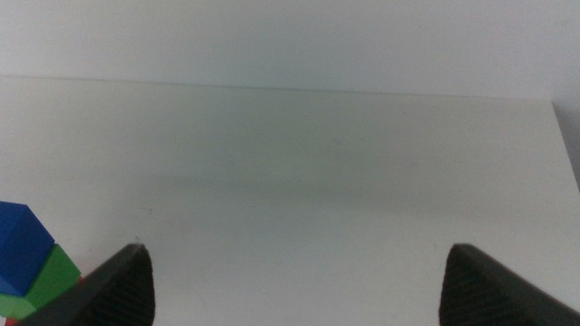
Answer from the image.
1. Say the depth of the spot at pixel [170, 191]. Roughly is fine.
roughly 55cm
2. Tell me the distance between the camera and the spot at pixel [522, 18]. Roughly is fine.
roughly 56cm
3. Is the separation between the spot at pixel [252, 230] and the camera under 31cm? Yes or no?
no
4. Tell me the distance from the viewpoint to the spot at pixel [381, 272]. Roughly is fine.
roughly 48cm
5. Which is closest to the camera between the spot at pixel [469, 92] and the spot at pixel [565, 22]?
the spot at pixel [565, 22]
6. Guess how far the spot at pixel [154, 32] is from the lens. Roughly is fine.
roughly 63cm
